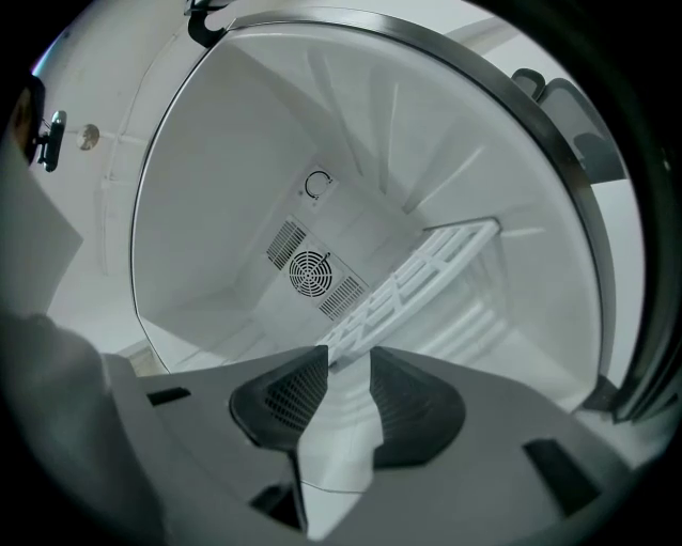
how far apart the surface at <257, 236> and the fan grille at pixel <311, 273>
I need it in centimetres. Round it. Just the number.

13

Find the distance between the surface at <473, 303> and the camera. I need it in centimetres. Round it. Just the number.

22

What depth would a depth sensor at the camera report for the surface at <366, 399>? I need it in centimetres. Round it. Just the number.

29

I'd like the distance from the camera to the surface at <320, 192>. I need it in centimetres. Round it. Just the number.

25

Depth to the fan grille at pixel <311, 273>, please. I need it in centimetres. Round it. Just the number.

28

